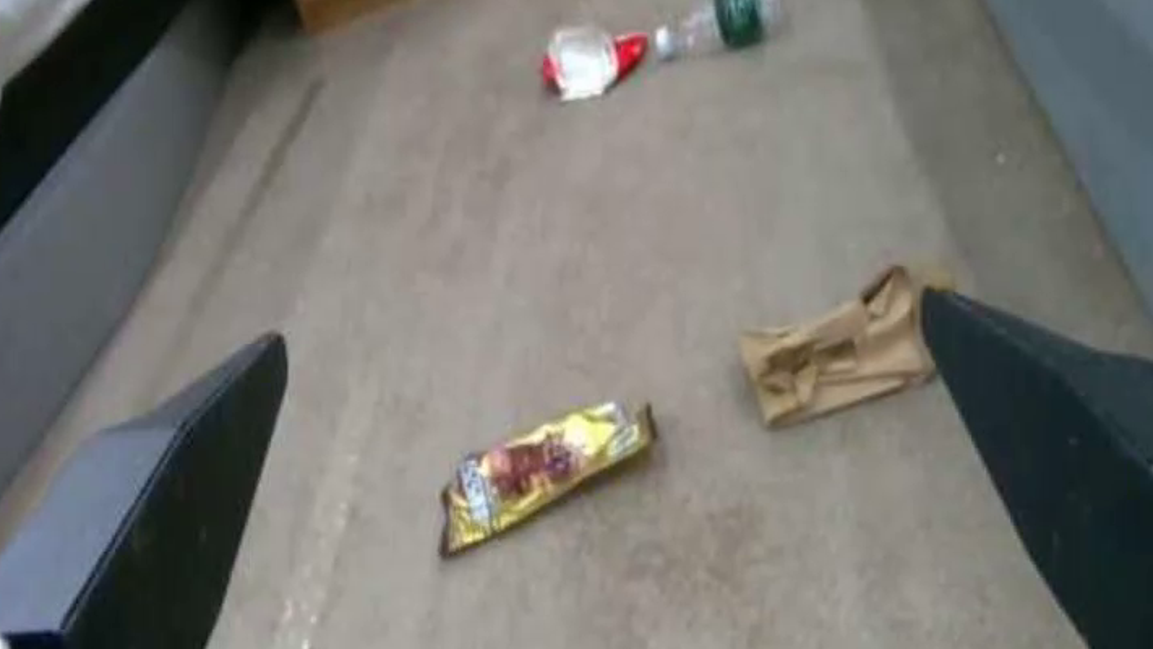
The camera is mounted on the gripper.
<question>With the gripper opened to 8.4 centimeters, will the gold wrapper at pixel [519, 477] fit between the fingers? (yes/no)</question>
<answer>Yes</answer>
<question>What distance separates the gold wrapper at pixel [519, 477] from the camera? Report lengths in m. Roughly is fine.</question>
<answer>0.73 meters</answer>
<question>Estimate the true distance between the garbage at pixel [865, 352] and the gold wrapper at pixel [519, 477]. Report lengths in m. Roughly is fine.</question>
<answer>0.31 meters</answer>
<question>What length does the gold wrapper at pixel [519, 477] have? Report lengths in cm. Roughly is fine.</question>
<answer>20 centimeters</answer>
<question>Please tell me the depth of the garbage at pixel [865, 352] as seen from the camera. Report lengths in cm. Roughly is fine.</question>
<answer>66 centimeters</answer>
